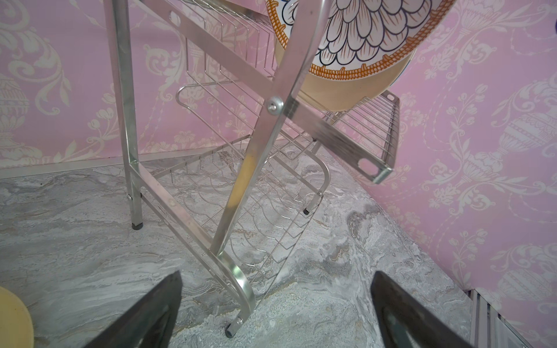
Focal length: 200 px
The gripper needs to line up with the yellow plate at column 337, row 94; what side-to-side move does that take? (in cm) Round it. Close to 9 centimetres right.
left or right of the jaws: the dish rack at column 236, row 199 My answer: left.
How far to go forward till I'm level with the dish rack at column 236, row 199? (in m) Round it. The dish rack at column 236, row 199: 0.07 metres.
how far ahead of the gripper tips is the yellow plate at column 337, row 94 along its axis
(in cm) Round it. 23 centimetres.
